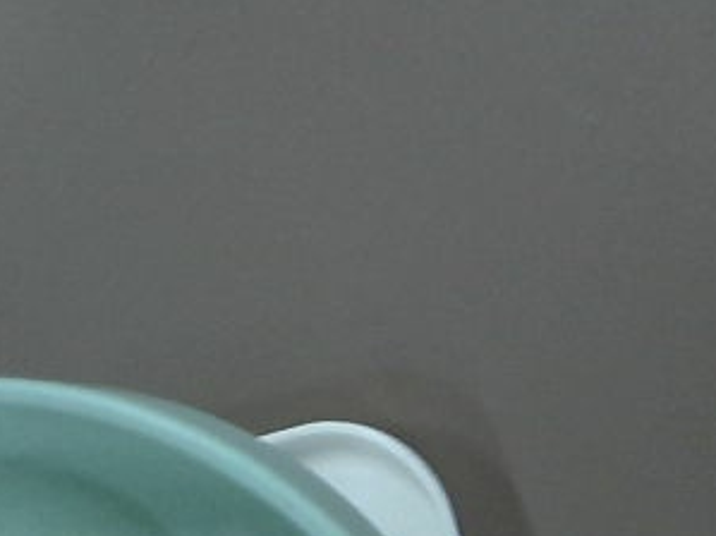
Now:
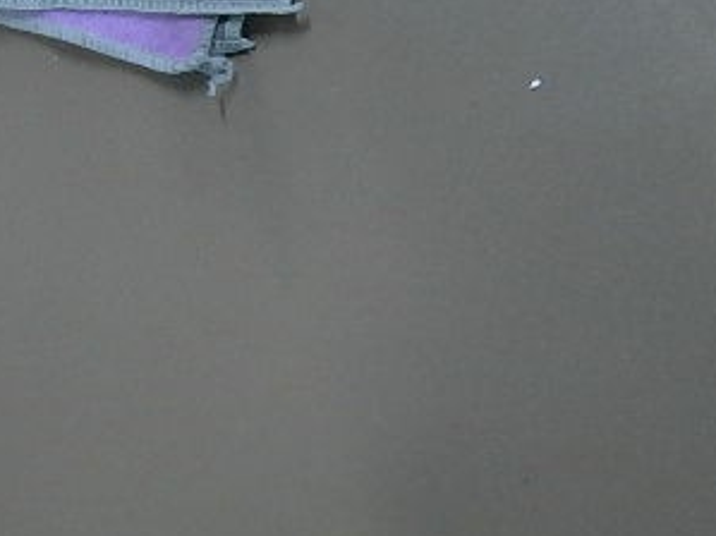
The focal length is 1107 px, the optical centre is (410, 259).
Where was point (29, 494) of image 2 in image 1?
out of view
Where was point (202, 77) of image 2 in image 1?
out of view
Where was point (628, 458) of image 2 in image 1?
out of view
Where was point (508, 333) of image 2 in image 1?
out of view
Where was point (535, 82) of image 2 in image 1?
out of view
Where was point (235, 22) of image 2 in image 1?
out of view
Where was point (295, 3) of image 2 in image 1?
out of view
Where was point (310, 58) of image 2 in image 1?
out of view
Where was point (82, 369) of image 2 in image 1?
out of view
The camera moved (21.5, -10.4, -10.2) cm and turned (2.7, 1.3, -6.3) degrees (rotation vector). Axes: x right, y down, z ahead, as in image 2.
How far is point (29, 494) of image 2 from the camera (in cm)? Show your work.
Same point in image 1: out of view, so can't triangulate
Depth by eye: about 39.1 cm
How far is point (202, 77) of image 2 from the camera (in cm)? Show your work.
Same point in image 1: out of view, so can't triangulate
Depth by eye: about 38.0 cm
